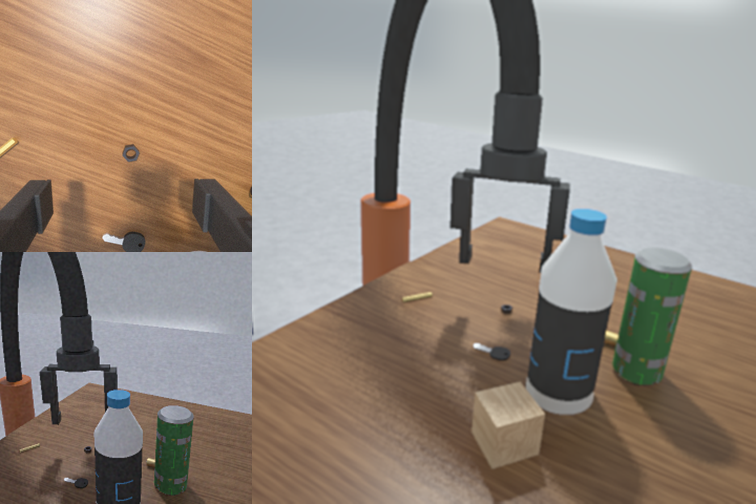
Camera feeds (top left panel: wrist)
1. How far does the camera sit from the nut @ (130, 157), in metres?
about 0.181 m
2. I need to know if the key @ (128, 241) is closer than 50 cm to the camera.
yep
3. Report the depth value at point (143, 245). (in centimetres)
about 20.0 cm
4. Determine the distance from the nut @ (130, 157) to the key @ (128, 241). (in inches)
about 3.3 in
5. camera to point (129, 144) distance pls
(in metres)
about 0.181 m
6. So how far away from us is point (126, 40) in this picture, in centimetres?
about 16.4 cm
